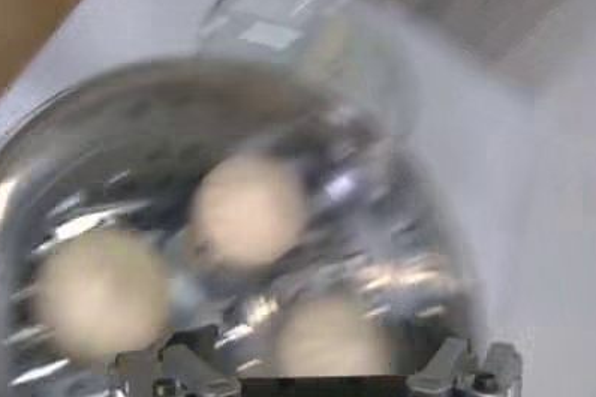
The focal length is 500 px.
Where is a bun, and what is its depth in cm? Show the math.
Position in the image: (249, 210)
Opposite edges: (203, 242), (297, 177)
Apparent span = √((297 - 203)² + (242 - 177)²) = 114 px
True span ≈ 8.0 cm
Depth = focal length × true span / apparent span = 500 × 8.0 / 114 = 35.1 cm
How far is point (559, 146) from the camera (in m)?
0.775
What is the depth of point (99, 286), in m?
0.267
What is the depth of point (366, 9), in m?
0.701
